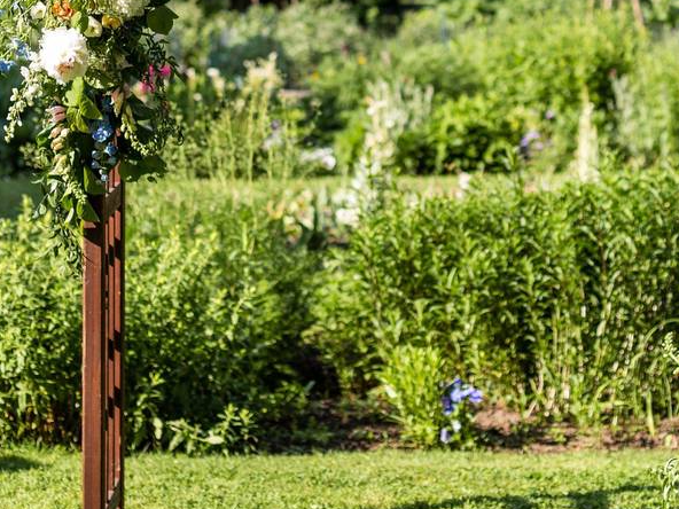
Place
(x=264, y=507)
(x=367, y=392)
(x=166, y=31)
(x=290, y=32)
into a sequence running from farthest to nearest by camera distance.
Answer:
(x=290, y=32) → (x=367, y=392) → (x=264, y=507) → (x=166, y=31)

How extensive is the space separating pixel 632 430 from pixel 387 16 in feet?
41.2

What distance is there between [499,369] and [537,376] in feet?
0.81

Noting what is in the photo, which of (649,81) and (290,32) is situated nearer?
(649,81)

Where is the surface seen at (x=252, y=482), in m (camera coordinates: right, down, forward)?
(-0.30, 0.79, 4.49)

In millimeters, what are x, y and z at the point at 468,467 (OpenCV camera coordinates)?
(473, 780, 4715)

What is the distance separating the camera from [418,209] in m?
5.45

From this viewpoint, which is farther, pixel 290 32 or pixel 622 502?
pixel 290 32

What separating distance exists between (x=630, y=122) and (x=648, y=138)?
246 millimetres

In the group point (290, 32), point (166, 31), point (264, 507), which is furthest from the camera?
point (290, 32)

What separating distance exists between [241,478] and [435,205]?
1573 mm

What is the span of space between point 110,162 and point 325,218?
3779 millimetres

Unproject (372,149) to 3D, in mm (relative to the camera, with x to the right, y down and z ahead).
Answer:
(174, -557, 6823)

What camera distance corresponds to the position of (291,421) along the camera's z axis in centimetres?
538

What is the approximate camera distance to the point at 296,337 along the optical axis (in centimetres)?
578

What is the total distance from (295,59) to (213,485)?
7917 millimetres

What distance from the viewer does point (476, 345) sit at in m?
5.32

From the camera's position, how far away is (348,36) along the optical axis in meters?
12.9

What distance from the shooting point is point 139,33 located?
10.2 feet

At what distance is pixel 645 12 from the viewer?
14026mm

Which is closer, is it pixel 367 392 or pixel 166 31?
pixel 166 31

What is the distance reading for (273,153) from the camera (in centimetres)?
669

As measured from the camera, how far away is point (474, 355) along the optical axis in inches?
210
